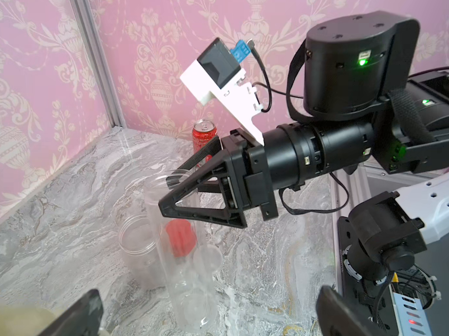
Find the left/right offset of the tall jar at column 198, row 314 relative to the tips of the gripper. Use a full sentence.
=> The arm's lateral step to align the jaws with the tall jar at column 198, row 314 is 1.9 cm left.
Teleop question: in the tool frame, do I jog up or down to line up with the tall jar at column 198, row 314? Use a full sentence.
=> In the gripper's own frame, the vertical direction toward the tall jar at column 198, row 314 is down.
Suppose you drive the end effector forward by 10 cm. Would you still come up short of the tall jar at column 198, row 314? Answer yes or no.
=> Yes
